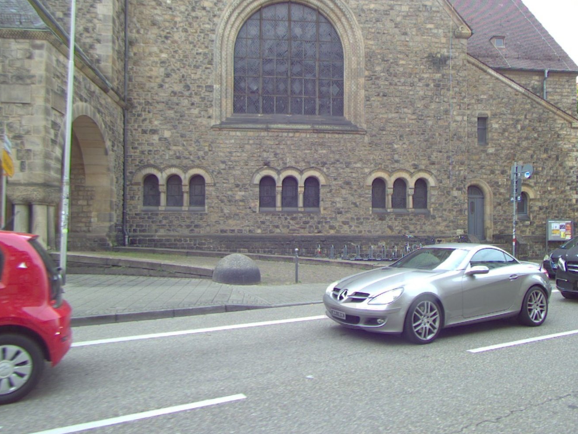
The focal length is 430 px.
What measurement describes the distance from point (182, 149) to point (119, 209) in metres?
3.74

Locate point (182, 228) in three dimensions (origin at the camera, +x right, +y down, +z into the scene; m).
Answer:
(-4.81, 0.52, 19.68)

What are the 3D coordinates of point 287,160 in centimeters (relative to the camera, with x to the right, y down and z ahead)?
(-6, -253, 2011)

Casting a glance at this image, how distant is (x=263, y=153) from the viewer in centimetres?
2007

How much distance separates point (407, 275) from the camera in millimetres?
5825

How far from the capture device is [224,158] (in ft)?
65.4

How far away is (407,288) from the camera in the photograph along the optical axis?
18.7ft

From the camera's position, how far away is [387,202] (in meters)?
20.6

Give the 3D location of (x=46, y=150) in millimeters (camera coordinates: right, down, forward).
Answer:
(-7098, -1881, 12884)

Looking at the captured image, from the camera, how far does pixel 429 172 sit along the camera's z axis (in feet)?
67.6

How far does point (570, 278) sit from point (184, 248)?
1346 centimetres

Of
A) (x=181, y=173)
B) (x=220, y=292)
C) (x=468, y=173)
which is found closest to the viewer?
(x=220, y=292)

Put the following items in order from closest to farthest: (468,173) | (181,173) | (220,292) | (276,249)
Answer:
(220,292)
(276,249)
(181,173)
(468,173)

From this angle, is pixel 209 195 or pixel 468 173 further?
pixel 468 173

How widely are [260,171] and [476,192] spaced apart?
36.7 feet

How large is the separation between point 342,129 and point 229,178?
5.77 m

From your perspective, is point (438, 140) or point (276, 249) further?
point (438, 140)

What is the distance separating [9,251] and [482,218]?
2199cm

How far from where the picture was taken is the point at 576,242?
944 cm

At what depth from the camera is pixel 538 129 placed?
22.2 meters

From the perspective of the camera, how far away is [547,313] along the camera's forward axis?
23.7 feet

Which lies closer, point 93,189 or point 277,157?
point 93,189

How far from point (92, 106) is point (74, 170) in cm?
297
